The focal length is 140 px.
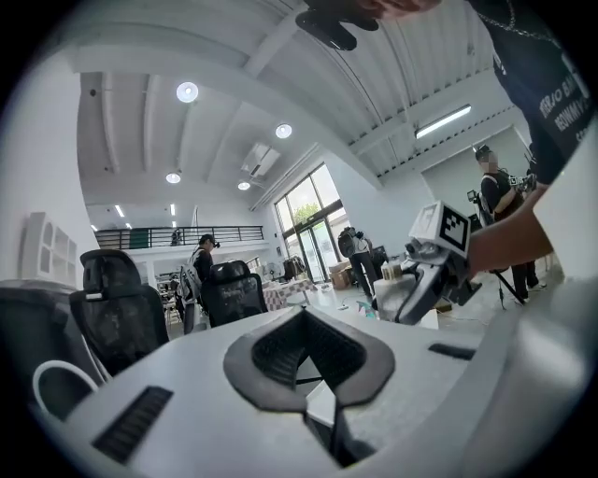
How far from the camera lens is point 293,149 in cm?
505.2

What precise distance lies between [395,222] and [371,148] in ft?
7.065

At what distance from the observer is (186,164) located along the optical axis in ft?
14.486

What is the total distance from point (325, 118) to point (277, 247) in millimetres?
5601

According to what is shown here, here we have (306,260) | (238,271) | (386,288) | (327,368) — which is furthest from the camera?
(306,260)

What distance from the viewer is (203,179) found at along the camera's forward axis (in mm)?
5591

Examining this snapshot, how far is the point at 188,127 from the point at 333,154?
4.988m

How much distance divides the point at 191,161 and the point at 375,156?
634.6cm

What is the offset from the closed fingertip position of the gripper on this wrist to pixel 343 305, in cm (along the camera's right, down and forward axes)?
(82.8, 127.7, 242.9)

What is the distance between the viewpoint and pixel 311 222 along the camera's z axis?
5635mm

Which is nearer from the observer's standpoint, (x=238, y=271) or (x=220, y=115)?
(x=238, y=271)

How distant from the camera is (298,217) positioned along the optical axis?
6099mm

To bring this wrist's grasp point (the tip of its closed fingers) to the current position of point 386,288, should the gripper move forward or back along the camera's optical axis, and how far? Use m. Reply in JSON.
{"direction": "forward", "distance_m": 0.057}

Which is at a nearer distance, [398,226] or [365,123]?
[365,123]

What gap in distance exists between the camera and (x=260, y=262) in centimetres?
689.2

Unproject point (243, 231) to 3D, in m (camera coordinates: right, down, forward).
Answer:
(-2.737, -0.321, 6.512)

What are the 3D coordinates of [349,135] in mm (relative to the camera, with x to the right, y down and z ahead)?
(802, -1657, 1934)

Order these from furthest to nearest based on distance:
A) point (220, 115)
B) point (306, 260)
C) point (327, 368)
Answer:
point (306, 260) > point (220, 115) > point (327, 368)

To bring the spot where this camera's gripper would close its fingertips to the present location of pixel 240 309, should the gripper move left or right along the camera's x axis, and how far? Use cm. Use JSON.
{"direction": "left", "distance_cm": 49.6}

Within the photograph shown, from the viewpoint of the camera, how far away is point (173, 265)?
14.825 feet

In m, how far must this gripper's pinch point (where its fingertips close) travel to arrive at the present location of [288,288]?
1.860

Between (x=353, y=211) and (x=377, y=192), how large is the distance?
0.931 metres

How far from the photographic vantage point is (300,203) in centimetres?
598.8

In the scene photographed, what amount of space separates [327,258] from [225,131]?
5914 mm

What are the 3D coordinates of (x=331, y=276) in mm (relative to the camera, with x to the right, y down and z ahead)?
(995, 1267, 4423)

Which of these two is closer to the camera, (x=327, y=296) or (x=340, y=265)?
(x=327, y=296)

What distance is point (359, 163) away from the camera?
2340 mm
